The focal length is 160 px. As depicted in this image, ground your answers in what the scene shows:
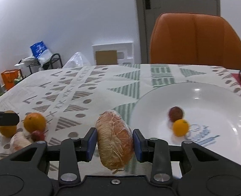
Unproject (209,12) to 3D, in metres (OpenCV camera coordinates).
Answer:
(0.900, -0.853, 1.238)

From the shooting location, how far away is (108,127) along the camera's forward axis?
0.435 ft

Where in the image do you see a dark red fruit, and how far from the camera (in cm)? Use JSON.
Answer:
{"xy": [175, 113], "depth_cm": 23.3}

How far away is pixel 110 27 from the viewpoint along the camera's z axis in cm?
155.8

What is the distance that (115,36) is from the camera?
159.6 centimetres

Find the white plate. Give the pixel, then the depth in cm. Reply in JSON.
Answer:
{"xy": [238, 144], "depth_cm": 16.9}

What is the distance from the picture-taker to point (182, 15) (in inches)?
24.80

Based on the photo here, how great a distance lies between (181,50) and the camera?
2.092ft

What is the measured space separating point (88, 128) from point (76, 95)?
11.6 centimetres

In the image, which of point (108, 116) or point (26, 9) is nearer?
point (108, 116)

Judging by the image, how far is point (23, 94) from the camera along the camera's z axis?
40.3 cm

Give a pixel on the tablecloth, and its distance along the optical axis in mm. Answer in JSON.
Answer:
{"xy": [79, 89], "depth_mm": 364}

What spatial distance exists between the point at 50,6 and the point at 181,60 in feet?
5.50

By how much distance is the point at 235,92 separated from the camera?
270mm

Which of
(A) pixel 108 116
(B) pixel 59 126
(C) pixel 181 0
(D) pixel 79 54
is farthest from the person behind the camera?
(D) pixel 79 54

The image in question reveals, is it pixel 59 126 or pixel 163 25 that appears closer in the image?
pixel 59 126

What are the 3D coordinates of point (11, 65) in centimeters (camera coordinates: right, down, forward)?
(-175.3, -51.5, 208.3)

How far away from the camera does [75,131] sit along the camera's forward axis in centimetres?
25.3

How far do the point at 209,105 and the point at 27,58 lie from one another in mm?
2123

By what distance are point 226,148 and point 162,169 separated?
17.6 cm

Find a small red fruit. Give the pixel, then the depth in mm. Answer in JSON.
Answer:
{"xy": [38, 135], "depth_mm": 227}
